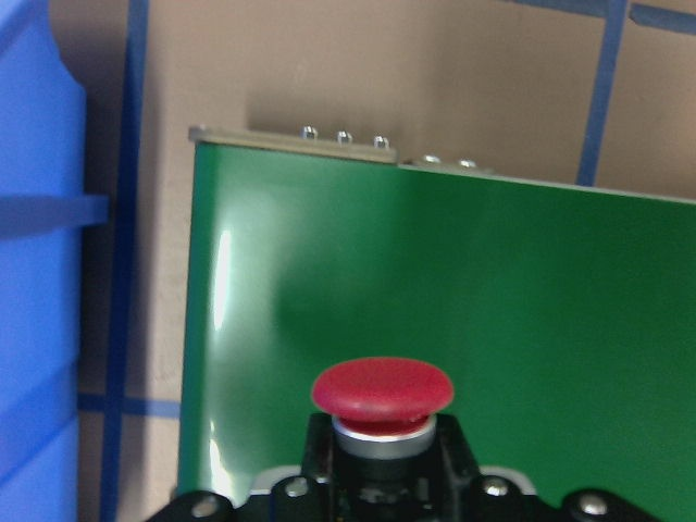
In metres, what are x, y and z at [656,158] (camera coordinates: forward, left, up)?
(0.273, -0.166, 0.057)

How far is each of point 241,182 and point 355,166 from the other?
1.73 inches

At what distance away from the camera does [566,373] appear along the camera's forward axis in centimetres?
21.2

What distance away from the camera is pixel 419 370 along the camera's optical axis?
0.150m

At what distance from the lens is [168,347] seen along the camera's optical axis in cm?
27.3

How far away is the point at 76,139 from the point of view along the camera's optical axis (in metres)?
0.242

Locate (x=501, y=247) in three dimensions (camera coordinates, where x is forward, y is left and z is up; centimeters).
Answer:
(20.4, -6.1, 0.6)

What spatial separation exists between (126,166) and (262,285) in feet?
0.378

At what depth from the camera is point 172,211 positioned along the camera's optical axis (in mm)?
263

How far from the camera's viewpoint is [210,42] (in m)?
0.253

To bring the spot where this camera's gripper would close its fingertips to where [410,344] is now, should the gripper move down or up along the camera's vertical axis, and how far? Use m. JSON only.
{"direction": "up", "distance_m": 0.024}

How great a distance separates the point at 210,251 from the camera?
0.197 m

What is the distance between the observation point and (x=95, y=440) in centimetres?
27.8

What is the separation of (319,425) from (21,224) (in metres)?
0.135

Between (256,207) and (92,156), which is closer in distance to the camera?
(256,207)

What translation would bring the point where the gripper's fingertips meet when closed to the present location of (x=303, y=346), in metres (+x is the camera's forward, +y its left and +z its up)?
(0.044, 0.031, 0.024)

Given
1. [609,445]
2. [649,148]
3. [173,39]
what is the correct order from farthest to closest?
[649,148], [173,39], [609,445]

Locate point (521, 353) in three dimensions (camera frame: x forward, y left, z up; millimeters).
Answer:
(210, -71, -38)

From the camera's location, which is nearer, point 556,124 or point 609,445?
point 609,445

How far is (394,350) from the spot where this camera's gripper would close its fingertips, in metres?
0.051

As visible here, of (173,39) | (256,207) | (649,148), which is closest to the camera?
(256,207)

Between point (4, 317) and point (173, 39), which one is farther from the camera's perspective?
point (173, 39)

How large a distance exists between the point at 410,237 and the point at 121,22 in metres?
0.182

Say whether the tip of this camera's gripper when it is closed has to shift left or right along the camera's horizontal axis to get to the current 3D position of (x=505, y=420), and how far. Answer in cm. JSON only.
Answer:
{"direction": "right", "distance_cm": 5.3}

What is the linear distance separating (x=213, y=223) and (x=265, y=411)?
79 mm

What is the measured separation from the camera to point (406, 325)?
0.205m

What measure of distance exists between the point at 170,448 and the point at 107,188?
14.6 cm
